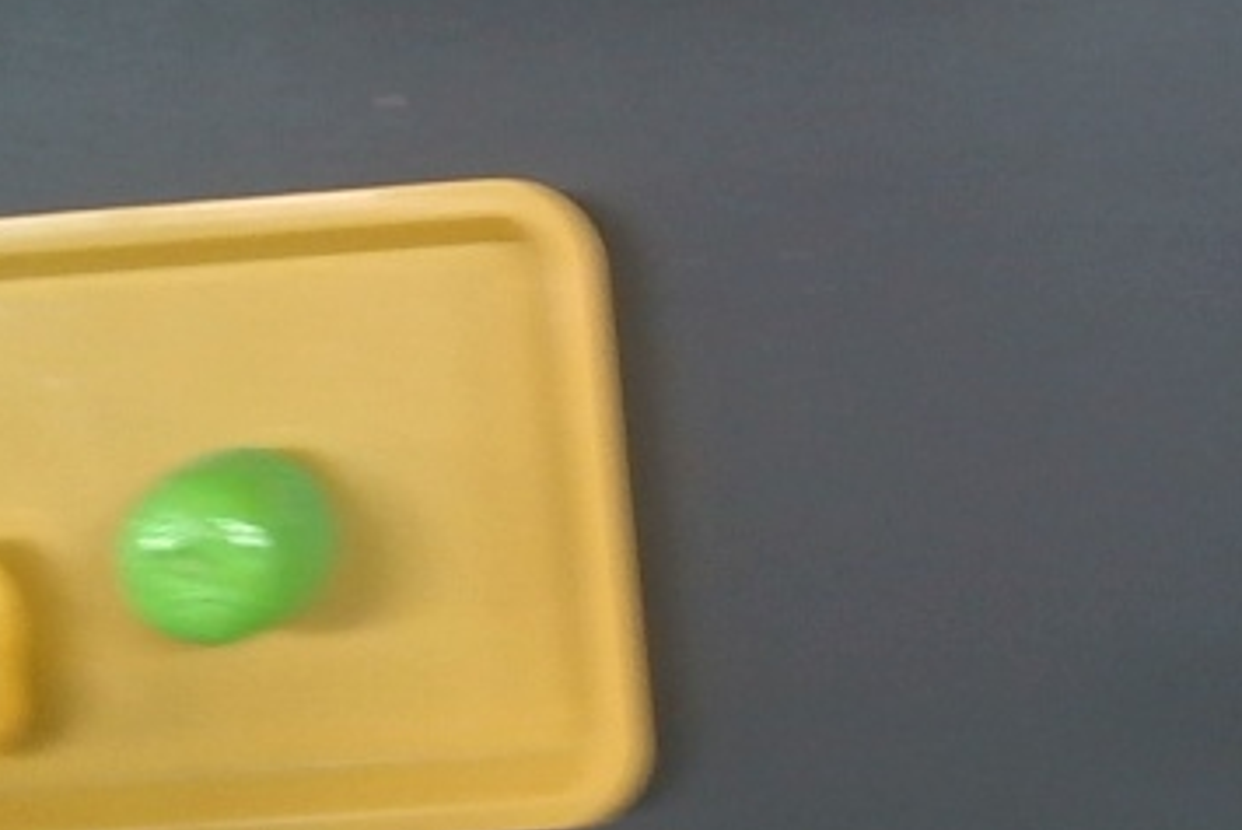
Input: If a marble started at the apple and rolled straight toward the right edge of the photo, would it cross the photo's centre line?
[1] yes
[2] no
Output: [1]
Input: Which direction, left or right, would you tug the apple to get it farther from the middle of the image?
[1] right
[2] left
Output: [2]
